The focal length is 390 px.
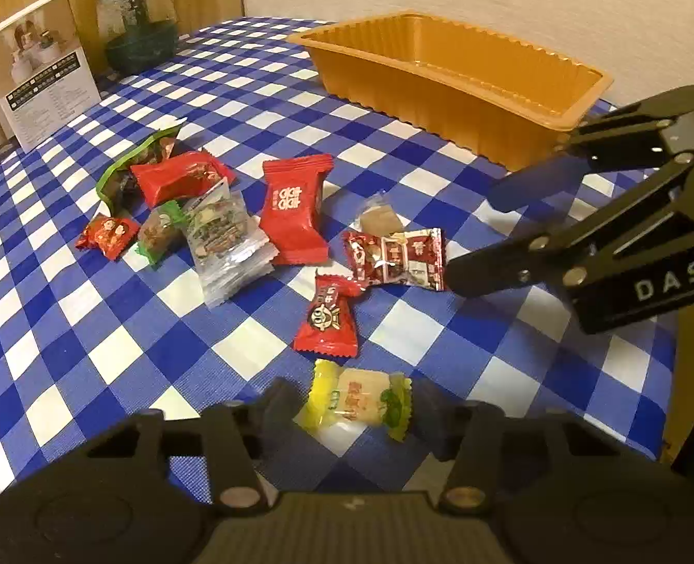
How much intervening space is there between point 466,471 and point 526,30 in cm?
55.6

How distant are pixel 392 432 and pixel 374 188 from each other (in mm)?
164

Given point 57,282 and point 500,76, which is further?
point 500,76

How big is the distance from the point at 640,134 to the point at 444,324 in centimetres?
13.2

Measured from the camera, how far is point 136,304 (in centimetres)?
20.0

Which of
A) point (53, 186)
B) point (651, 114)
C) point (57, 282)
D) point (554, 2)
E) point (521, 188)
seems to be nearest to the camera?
point (651, 114)

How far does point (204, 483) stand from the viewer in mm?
134

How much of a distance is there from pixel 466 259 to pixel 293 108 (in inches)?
10.50

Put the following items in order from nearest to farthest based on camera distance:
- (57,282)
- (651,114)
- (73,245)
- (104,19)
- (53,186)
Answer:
(651,114) < (57,282) < (73,245) < (53,186) < (104,19)

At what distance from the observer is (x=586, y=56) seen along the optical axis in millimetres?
373

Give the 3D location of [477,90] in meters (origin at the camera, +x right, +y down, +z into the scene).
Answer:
(0.086, -0.128, 0.224)

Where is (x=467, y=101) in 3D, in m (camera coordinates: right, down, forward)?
(0.084, -0.127, 0.241)

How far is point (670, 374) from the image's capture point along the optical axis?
156 mm

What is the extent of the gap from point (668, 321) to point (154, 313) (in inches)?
12.20

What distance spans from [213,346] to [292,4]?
2.266ft

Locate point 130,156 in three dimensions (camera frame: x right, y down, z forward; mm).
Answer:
(-165, -97, 250)

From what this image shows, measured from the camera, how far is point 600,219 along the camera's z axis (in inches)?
3.83

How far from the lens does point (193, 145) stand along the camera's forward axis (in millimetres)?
307

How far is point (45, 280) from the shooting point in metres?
0.213

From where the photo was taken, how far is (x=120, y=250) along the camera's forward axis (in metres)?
0.223

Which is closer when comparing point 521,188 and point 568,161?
point 568,161

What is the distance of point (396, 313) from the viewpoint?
192 mm

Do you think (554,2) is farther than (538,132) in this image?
Yes
